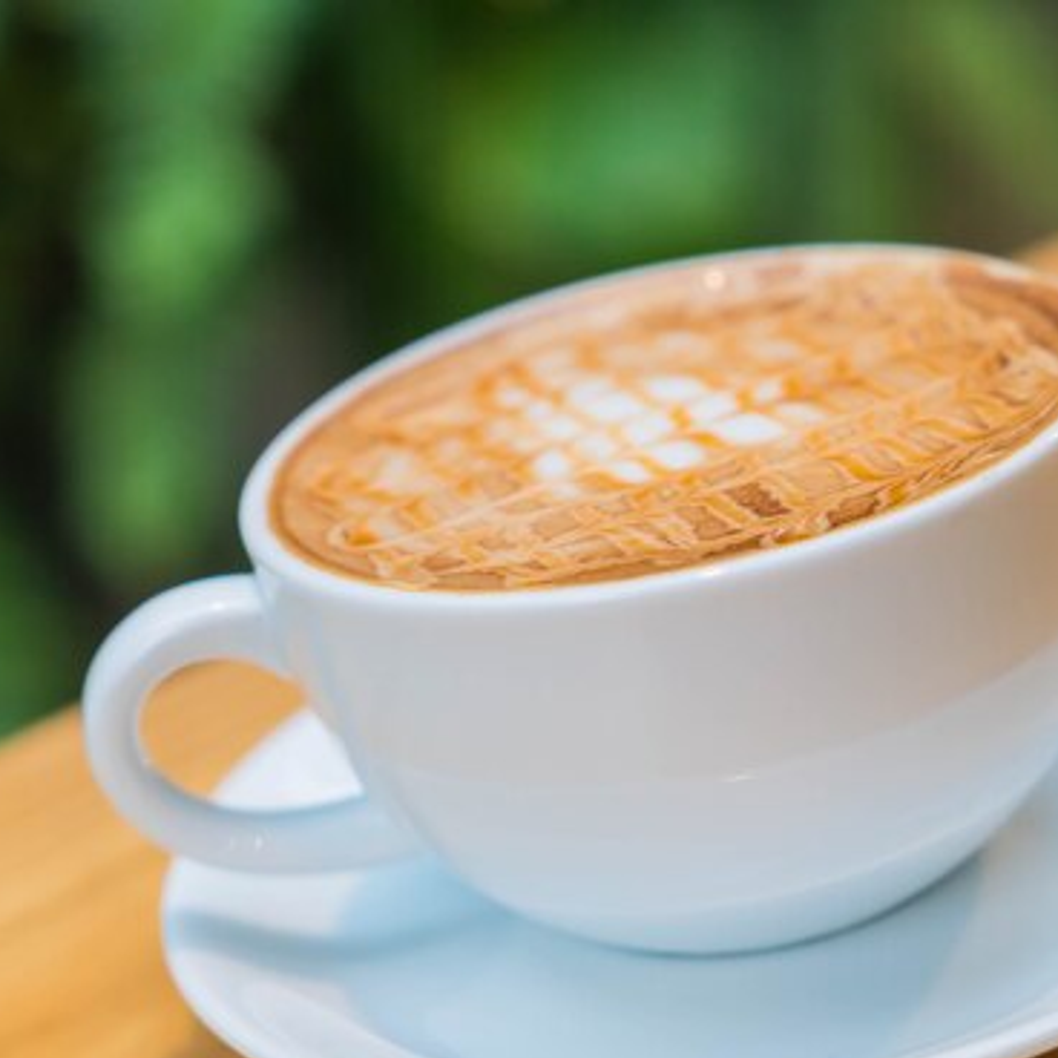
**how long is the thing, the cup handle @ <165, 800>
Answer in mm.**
Roughly 40 mm.

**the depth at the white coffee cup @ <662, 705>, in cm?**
Roughly 35.7 cm from the viewpoint.

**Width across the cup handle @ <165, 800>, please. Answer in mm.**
28 mm or so.

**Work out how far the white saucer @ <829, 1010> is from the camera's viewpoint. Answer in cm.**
Close to 38.2 cm.

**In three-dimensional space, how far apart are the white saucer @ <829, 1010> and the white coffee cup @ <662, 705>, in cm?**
Looks like 5.0 cm.

